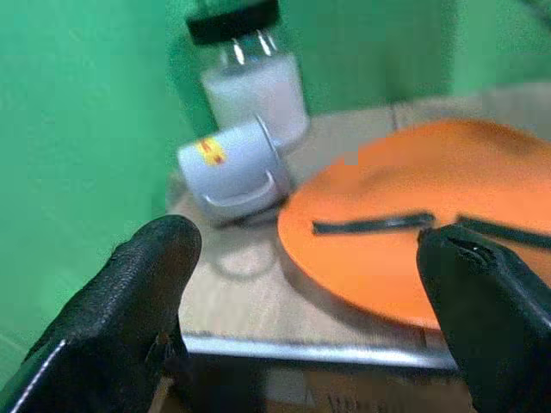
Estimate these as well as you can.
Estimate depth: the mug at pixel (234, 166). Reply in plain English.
It's roughly 303 millimetres from the lens.
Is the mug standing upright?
No, the mug is lying on its side.
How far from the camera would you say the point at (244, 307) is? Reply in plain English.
About 271 millimetres.
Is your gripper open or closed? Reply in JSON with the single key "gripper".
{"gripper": "open"}
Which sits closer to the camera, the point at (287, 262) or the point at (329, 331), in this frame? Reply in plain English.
Closer: the point at (329, 331)
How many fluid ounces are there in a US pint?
16 fluid ounces
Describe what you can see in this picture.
Two black gripper fingers reach toward a pale surface holding a tipped-over mug, a clear jar with a black lid and white contents, and a rounded orange object with dark strips on it, all in front of a green wall.
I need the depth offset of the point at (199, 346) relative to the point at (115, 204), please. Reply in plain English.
About -56 millimetres.
